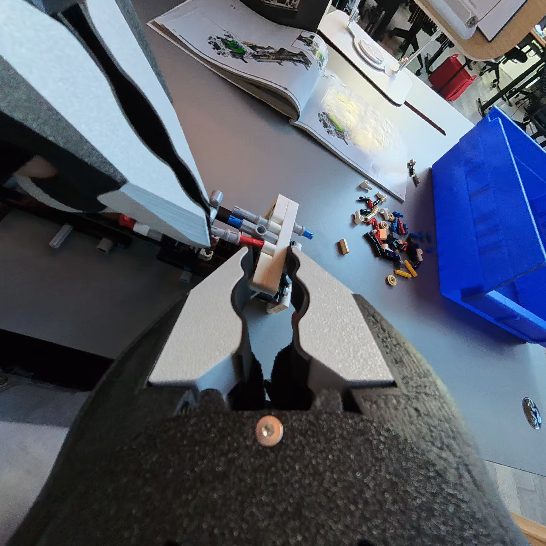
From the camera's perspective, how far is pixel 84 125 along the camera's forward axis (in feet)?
0.21

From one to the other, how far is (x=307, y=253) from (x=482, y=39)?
1.459 feet

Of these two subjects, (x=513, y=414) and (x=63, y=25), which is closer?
(x=63, y=25)

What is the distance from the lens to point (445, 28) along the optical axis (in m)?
0.34

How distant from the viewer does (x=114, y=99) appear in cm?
7.2

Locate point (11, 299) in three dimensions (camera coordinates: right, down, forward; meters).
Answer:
(-0.151, 0.015, 0.132)

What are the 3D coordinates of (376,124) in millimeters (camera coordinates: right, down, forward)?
(173, -248, 384)

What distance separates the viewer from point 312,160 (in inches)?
11.33

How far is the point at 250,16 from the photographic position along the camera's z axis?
33.8cm

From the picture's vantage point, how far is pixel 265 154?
10.15 inches

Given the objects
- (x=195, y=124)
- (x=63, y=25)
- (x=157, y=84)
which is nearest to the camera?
(x=63, y=25)

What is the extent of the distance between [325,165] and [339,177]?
0.076ft

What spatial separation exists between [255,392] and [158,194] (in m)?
0.14

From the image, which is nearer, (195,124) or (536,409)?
(195,124)

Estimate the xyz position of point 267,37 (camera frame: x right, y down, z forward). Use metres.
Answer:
(-0.008, -0.331, 0.322)

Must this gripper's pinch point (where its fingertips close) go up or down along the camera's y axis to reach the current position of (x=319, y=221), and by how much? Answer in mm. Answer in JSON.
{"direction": "up", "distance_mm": 43}

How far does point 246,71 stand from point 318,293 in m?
0.31

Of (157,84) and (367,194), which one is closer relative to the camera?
(157,84)

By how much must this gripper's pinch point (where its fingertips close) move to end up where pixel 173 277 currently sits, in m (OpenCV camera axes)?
(-0.074, 0.019, 0.020)

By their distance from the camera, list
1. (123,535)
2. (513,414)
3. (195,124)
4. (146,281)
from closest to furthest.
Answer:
(123,535) < (146,281) < (195,124) < (513,414)

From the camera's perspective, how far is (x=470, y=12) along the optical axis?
0.33 meters

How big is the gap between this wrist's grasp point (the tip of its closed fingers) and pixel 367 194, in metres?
0.23

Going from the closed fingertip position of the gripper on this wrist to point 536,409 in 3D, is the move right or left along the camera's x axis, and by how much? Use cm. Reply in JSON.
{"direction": "right", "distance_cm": 33.9}

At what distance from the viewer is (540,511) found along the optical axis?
48.01 inches

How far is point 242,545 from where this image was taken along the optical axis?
1.43 inches

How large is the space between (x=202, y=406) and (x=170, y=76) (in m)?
0.31

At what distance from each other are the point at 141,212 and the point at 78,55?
45mm
